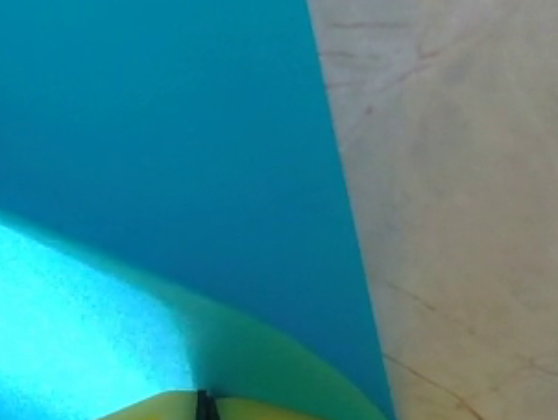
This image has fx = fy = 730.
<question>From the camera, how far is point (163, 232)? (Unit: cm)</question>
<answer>7.8 cm</answer>
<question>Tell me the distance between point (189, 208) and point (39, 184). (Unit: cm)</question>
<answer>2.2 cm</answer>
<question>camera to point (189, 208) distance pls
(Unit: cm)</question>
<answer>7.4 cm</answer>
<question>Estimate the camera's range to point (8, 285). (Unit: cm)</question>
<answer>10.2 cm</answer>
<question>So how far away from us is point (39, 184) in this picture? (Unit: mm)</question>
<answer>84 mm</answer>
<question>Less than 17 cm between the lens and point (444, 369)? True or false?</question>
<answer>true</answer>
